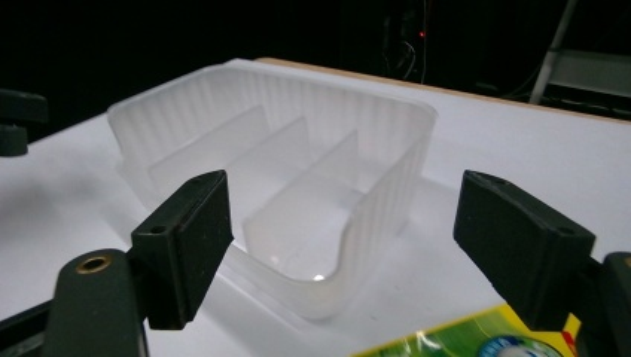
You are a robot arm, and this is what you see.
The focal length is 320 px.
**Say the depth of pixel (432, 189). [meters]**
0.287 meters, roughly.

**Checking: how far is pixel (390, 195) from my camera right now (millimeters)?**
Close to 188 millimeters.

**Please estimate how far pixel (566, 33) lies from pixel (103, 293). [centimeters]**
Roughly 169.9 centimeters in a straight line.

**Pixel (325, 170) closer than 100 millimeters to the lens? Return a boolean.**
False

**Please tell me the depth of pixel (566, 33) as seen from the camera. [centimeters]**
It's roughly 127.0 centimeters from the lens.

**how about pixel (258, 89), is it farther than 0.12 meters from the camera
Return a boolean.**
True

